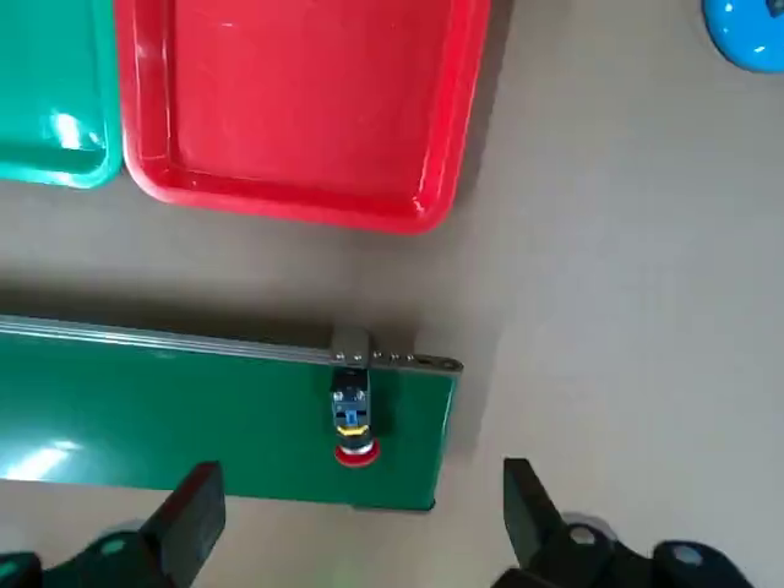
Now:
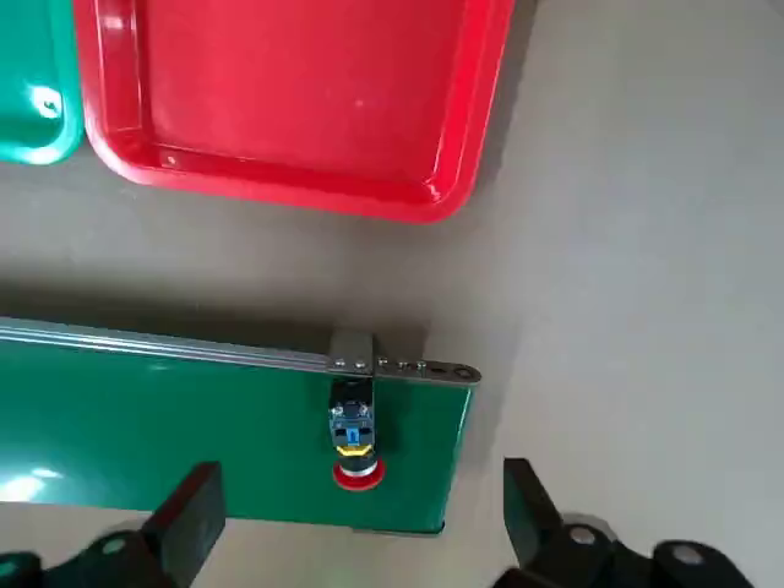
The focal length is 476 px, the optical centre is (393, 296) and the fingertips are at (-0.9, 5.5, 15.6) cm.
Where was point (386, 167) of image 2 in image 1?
[378, 186]
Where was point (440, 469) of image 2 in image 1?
[430, 450]
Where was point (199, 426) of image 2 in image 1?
[212, 412]
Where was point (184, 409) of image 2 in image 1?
[199, 397]
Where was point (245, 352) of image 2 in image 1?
[256, 347]
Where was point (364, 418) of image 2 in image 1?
[361, 402]
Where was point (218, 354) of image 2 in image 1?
[231, 349]
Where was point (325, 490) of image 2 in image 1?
[326, 468]
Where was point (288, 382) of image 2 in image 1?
[293, 372]
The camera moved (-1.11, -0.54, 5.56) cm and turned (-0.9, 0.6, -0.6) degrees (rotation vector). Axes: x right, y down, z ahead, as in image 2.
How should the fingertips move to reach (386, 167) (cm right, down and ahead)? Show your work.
In image 1: (378, 186)
Lens distortion: small
With the camera's turn undone = (378, 186) rotated by (0.9, -0.6, 0.6) degrees = (374, 178)
Shift in x = 374 - 386 = -12 px
Pixels from centre = 374 - 393 = -19 px
Depth = (focal length · move right - pixels from centre · move ahead) / shift = (476 · (-1.11) - (-19) · 5.56) / (-12) = (-528.36 - (-105.64)) / (-12) = -422.72 / (-12) = 35.2 cm
Right of the camera = (x - centre x) · depth / focal length = (386 - 393) · 35.2 / 476 = -0.5 cm
Down from the camera = (y - centre y) · depth / focal length = (167 - 296) · 35.2 / 476 = -9.5 cm
From the fingertips = (right, down, depth) - fingertips = (-0.5, -9.5, 35.2) - (-0.9, 5.5, 15.6) = (0.4, -15.0, 19.6) cm
Would closing now pinch that exact spot? no
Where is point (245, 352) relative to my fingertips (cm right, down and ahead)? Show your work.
In image 1: (256, 347)
Lens distortion: small, but the shift is too small to rely on once the turn is undone
Depth ≈ 35.2 cm
Right of the camera = (x - centre x) · depth / focal length = (245 - 393) · 35.2 / 476 = -10.9 cm
Down from the camera = (y - centre y) · depth / focal length = (352 - 296) · 35.2 / 476 = 4.1 cm
From the fingertips = (right, down, depth) - fingertips = (-10.9, 4.1, 35.2) - (-0.9, 5.5, 15.6) = (-10.0, -1.4, 19.6) cm
Would closing now pinch that exact spot? no
